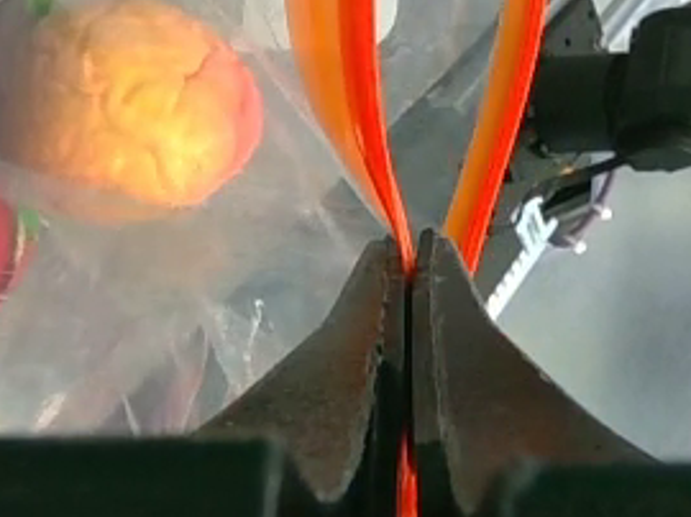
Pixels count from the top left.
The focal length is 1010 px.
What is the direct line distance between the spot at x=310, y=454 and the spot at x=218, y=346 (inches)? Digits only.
15.0
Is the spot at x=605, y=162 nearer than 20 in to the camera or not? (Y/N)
N.
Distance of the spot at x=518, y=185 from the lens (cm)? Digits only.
62.2
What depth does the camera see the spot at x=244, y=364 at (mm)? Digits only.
465
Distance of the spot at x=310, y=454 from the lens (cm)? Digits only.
7.6
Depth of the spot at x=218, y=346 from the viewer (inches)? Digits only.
17.8
